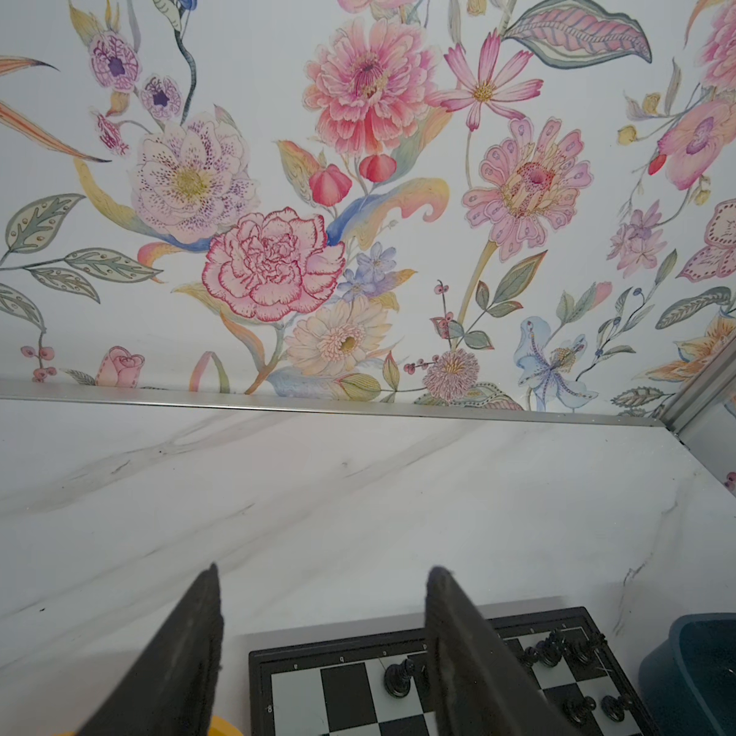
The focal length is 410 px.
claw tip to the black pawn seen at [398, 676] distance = 10.7 inches
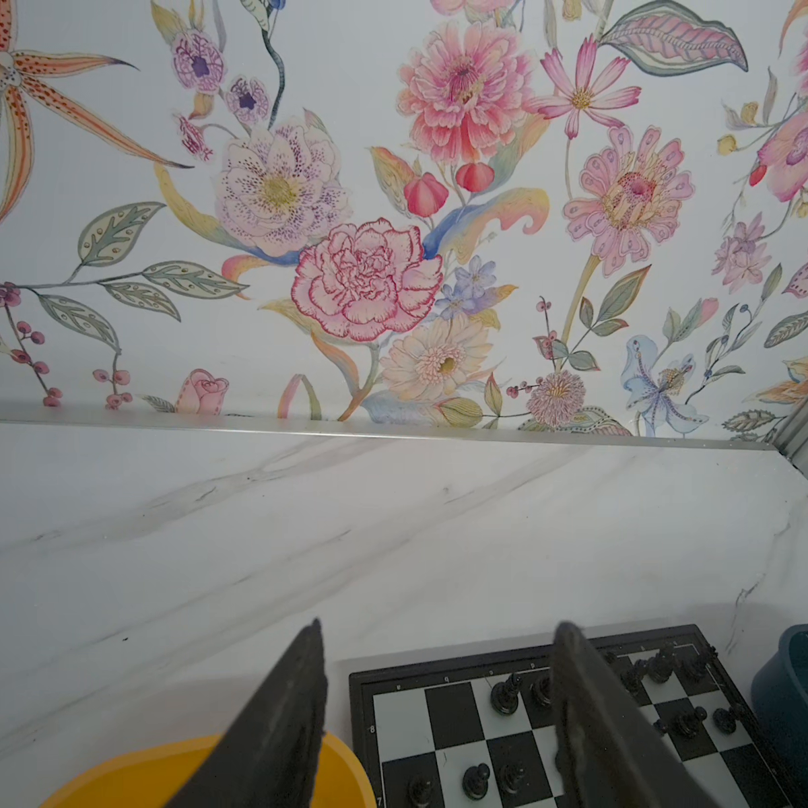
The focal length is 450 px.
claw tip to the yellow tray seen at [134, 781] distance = 9.2 inches
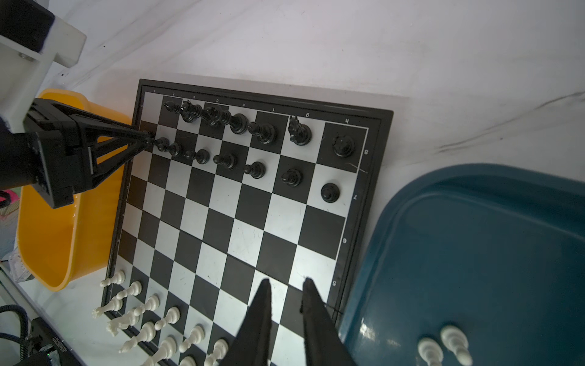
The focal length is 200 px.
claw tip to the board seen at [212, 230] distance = 6.0 inches
